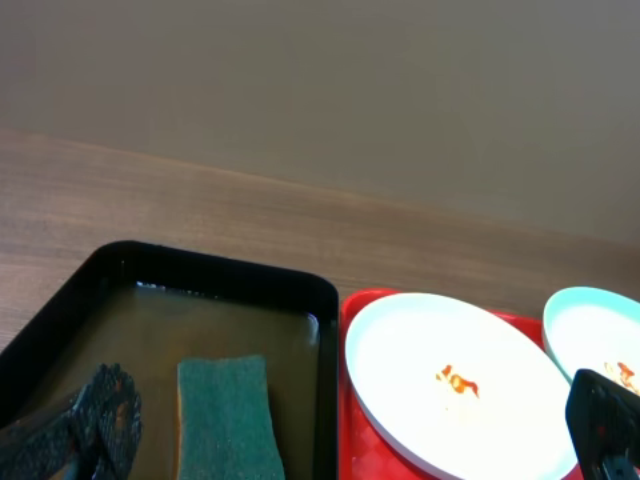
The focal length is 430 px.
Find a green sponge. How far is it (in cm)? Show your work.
Pixel: (228, 448)
Endpoints: (179, 417), (269, 417)
Size in pixels = 269 − 179 = 90 px
Real size ≈ 4.8 cm
Distance = focal length × real size / size in pixels = 430 × 4.8 / 90 = 22.9 cm
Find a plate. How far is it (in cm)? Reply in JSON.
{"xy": [611, 338], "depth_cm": 42.8}
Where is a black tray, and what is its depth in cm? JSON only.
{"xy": [119, 318], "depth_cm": 31.7}
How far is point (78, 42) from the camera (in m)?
0.502
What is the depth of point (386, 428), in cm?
27.9
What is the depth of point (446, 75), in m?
0.557
